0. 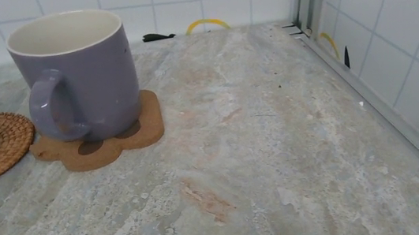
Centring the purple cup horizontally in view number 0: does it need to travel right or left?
right
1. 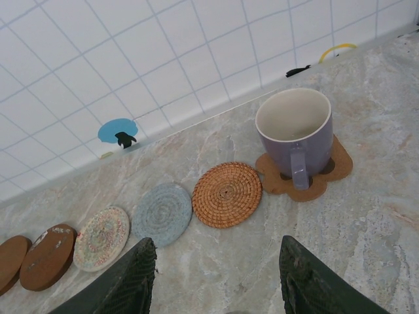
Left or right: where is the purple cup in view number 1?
right
